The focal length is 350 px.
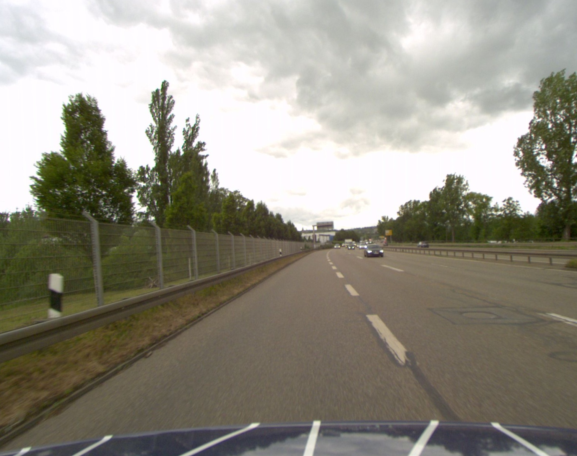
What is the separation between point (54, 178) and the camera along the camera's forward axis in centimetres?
1062

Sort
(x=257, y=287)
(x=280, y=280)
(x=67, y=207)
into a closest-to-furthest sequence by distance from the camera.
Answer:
(x=67, y=207) < (x=257, y=287) < (x=280, y=280)

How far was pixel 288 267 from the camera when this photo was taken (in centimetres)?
2519

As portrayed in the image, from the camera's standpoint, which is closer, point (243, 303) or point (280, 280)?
point (243, 303)

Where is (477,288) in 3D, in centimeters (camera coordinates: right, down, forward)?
(594, 190, 1036)

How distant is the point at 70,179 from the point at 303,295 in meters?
7.78

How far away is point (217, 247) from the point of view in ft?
46.8

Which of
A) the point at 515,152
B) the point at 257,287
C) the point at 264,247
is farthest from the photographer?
the point at 515,152

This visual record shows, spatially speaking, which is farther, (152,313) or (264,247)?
(264,247)

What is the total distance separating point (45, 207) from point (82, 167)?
1.52 meters

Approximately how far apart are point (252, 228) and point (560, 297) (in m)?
28.5

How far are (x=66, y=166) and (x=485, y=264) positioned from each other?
64.0 feet

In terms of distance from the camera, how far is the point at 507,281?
11.6 meters

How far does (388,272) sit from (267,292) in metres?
6.71

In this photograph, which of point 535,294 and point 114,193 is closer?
point 535,294

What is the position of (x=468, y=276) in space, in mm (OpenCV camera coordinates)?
(7371, 2020, 13543)

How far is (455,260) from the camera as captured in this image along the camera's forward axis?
23.5m

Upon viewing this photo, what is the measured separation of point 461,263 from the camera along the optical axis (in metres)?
20.9

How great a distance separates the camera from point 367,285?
1226cm

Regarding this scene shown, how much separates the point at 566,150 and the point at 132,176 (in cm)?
5090

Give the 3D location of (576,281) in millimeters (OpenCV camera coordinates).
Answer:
(9768, 1824, 10921)

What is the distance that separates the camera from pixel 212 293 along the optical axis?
11.2 meters

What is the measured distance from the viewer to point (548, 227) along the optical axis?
49.4 m
